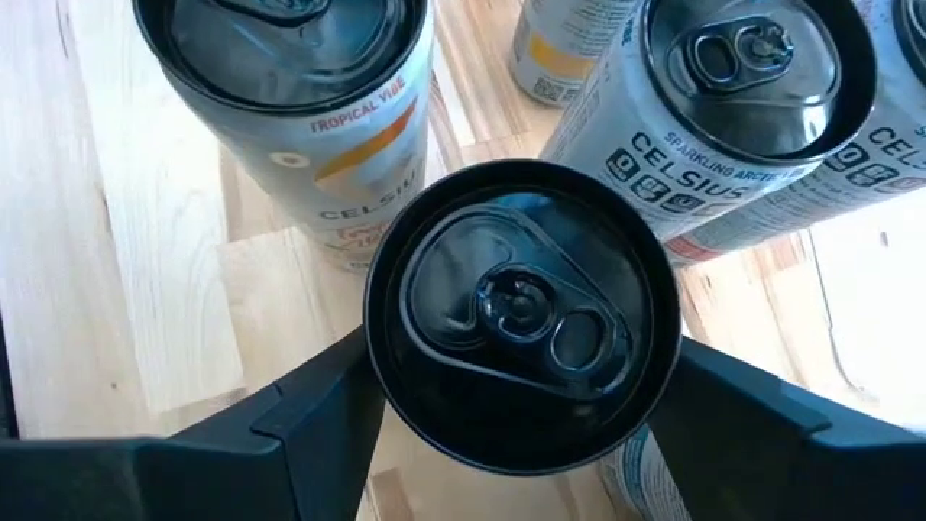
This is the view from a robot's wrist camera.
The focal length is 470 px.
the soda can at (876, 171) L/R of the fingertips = right
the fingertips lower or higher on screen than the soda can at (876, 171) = lower
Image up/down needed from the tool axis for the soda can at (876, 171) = up
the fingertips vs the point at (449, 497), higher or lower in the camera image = higher
